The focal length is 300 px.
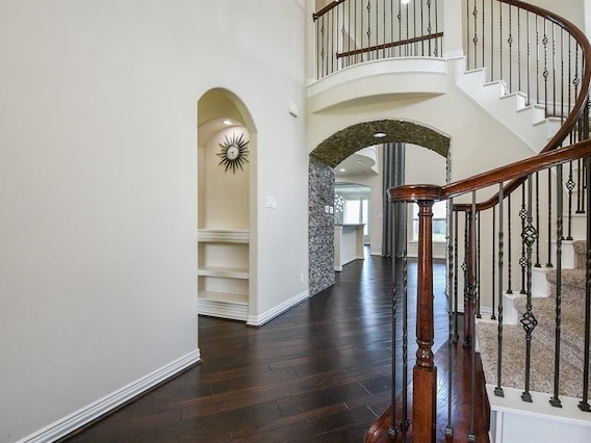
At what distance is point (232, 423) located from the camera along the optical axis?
4.97ft

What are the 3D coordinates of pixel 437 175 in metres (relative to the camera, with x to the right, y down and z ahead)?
(3.85, -1.25, 7.88)

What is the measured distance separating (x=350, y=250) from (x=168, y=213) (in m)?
6.01

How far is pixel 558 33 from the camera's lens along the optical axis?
419 centimetres

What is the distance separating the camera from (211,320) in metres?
3.13

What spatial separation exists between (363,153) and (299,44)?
3112mm

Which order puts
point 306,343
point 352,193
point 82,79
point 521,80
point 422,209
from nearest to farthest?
point 422,209
point 82,79
point 306,343
point 521,80
point 352,193

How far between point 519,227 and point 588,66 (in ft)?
4.91

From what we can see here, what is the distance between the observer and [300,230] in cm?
381

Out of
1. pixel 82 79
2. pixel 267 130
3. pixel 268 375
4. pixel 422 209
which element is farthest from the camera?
pixel 267 130

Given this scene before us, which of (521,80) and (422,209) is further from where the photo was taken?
(521,80)

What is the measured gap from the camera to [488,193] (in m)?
3.08

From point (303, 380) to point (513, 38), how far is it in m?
5.71

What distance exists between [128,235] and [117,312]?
1.41 feet

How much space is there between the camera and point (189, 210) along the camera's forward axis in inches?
85.9

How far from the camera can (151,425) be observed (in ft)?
4.98

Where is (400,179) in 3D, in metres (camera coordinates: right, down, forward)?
(2.99, -1.20, 8.36)

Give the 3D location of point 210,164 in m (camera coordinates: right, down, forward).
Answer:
(-1.08, -0.73, 3.84)

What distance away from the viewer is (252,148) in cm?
297

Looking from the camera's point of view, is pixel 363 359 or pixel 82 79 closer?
pixel 82 79

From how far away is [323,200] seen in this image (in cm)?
447

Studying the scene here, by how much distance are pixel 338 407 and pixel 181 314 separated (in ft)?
3.92
